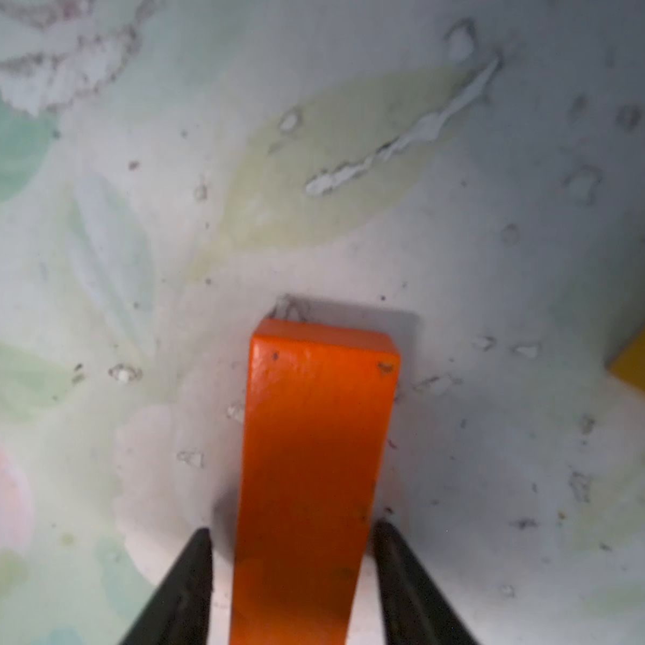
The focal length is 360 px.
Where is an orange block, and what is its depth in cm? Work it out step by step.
Location: (314, 446)
Edge pixels: (241, 481), (374, 490)
Apparent span = √((374 − 241)² + (490 − 481)²) = 133 px
Real span ≈ 2.7 cm
Distance = focal length × real span / apparent span = 360 × 2.7 / 133 = 7.3 cm
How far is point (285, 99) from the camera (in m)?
0.070
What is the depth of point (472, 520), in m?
0.089
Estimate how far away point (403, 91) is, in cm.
6.7
